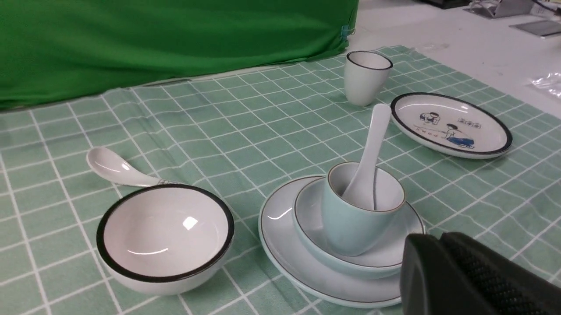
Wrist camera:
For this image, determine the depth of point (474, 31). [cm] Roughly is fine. Roughly 118 cm
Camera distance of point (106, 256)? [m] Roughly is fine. Roughly 0.31 m
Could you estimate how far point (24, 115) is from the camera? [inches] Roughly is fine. Roughly 21 in
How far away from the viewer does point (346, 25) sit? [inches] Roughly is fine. Roughly 34 in
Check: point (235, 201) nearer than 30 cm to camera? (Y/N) N
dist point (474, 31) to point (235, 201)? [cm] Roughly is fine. Roughly 105 cm
